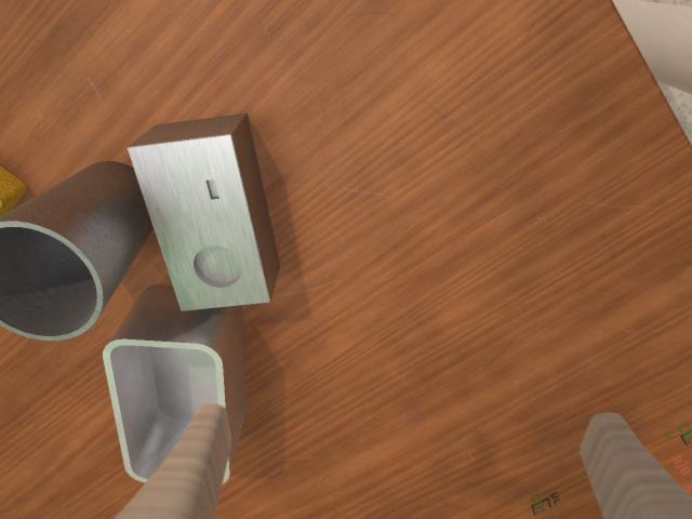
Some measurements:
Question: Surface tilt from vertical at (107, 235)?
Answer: 3 deg.

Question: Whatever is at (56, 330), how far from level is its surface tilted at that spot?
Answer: 86 deg.

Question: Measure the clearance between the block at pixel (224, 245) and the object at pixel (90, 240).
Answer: 0.9 centimeters.

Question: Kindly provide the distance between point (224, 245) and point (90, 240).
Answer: 7.2 centimeters.

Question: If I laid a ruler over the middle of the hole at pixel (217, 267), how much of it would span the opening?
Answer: 2.8 centimeters.

